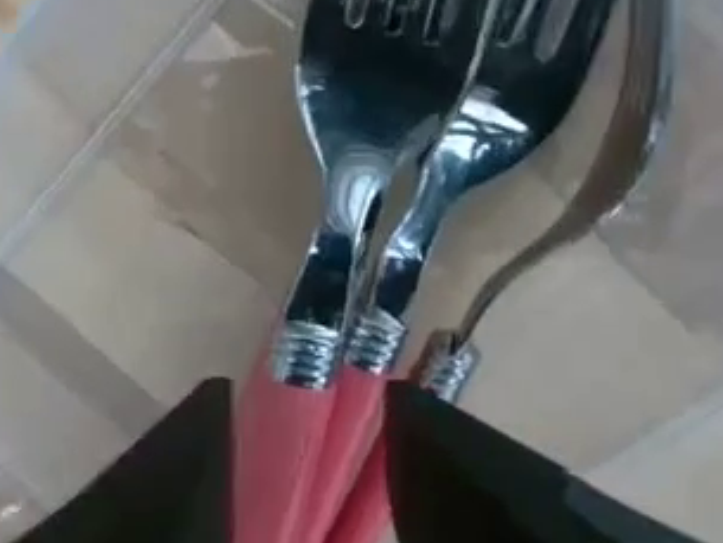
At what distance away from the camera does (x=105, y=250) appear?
0.15 metres

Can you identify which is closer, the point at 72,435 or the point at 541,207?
the point at 541,207

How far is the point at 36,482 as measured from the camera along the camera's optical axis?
0.576ft

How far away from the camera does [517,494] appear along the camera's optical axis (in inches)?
2.88

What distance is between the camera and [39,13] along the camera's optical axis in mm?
135

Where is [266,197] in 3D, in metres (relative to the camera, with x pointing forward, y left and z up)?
(0.147, 0.019, 0.014)

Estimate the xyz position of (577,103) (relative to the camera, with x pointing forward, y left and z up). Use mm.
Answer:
(139, -36, 29)

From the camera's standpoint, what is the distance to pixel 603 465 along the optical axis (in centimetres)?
16.6

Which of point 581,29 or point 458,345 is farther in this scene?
point 458,345

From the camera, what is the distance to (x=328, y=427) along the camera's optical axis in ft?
0.43

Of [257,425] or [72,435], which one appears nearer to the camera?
[257,425]

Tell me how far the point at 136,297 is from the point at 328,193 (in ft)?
0.19

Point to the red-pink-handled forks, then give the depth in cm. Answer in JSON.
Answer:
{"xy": [361, 205], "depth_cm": 12.2}

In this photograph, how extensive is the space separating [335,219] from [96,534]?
7.1 cm

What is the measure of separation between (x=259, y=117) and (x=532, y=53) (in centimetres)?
4.9

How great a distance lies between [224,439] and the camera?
0.08 metres

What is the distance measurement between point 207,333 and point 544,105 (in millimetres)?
79

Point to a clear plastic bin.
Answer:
(65,299)

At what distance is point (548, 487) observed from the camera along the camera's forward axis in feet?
0.25
